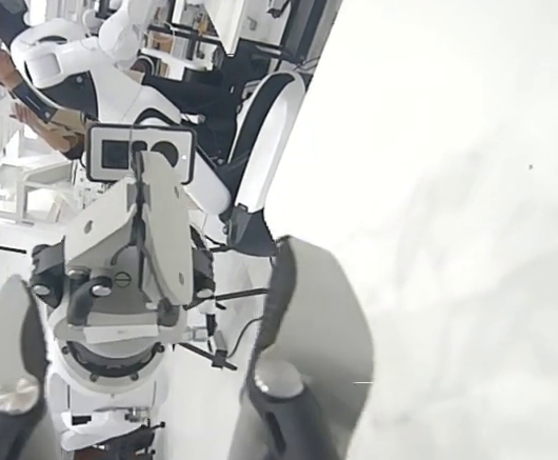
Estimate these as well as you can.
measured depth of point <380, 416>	13.0 inches.
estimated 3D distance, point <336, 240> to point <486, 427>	8.3 inches.
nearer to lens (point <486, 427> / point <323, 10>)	Point <486, 427>.
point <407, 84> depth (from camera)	15.7 inches.
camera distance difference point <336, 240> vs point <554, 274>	7.4 inches.
